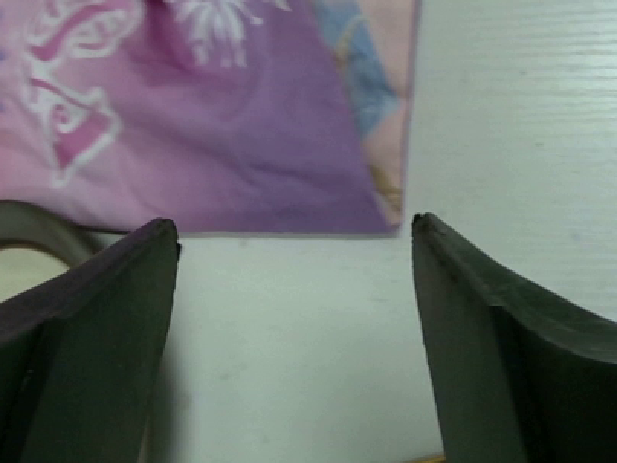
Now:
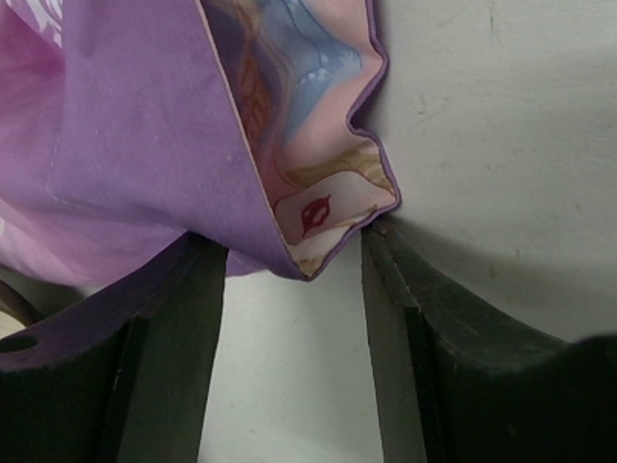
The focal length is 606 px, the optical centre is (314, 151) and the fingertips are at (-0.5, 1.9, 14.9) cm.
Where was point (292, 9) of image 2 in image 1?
[369, 65]
